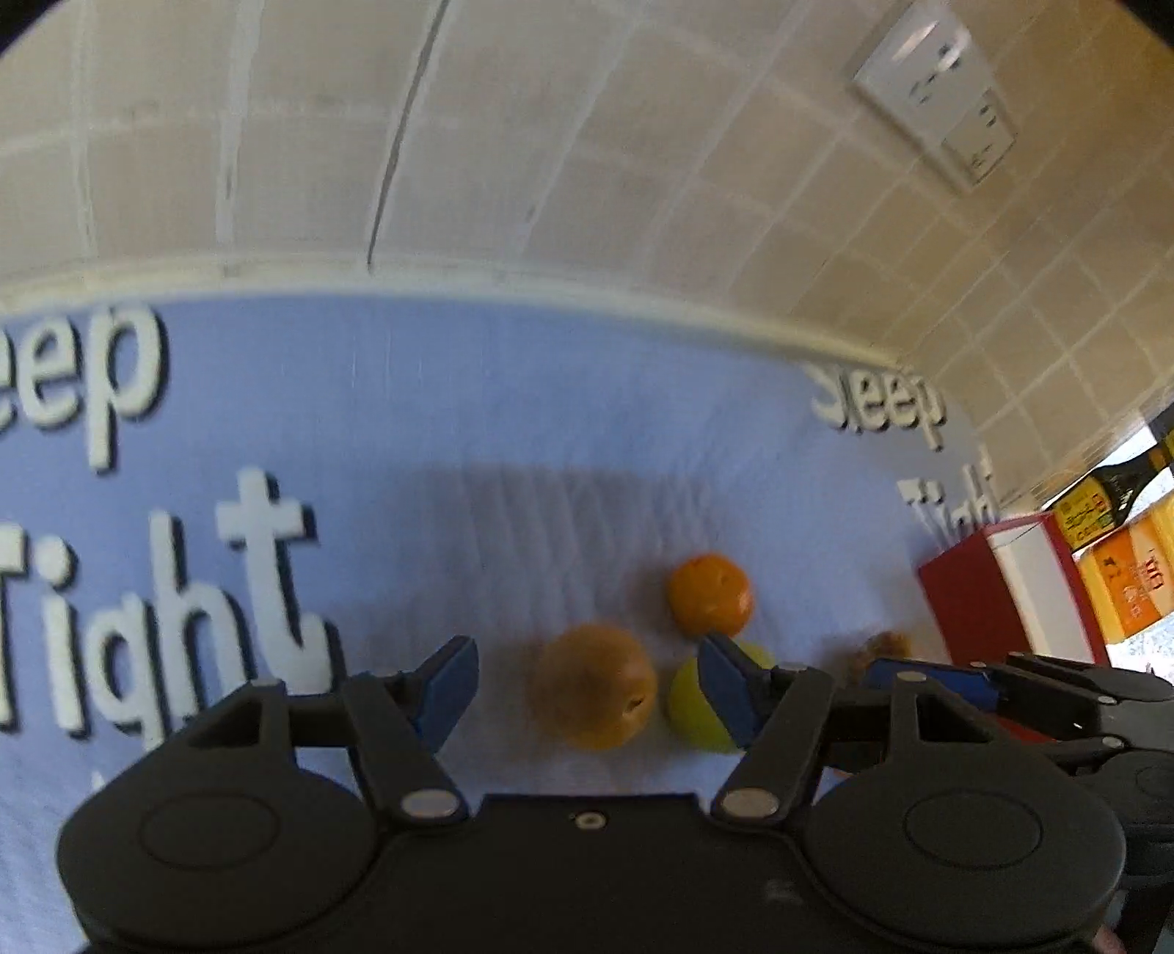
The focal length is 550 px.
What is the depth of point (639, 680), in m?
0.175
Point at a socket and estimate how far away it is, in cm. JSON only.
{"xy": [947, 111], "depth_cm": 20.6}
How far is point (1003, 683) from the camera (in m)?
0.152
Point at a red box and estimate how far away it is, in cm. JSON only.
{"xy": [984, 588], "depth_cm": 29.0}
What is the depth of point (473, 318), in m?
0.258
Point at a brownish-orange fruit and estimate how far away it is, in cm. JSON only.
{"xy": [596, 687], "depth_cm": 16.8}
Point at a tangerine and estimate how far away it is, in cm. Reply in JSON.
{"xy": [710, 595], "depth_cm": 22.1}
